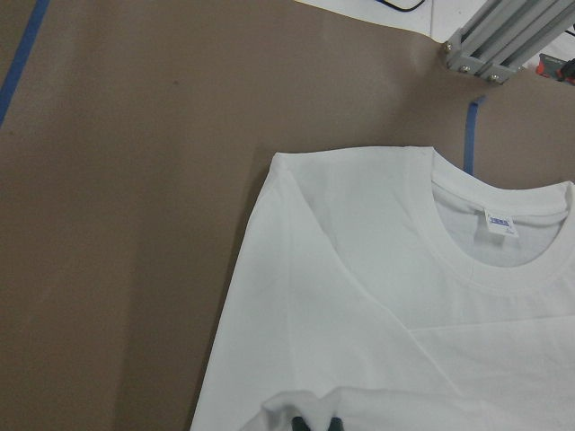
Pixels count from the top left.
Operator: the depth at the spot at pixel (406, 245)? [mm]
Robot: Roughly 361 millimetres from the viewpoint.
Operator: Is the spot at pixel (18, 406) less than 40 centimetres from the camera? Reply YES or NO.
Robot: YES
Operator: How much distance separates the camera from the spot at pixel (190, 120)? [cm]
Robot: The depth is 34.8 centimetres.
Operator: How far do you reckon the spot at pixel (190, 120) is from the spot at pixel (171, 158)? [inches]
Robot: About 1.5 inches apart.
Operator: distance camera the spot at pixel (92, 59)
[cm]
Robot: Roughly 34.3 centimetres from the viewpoint.
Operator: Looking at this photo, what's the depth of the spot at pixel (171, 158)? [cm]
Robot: It's roughly 33.6 centimetres from the lens.
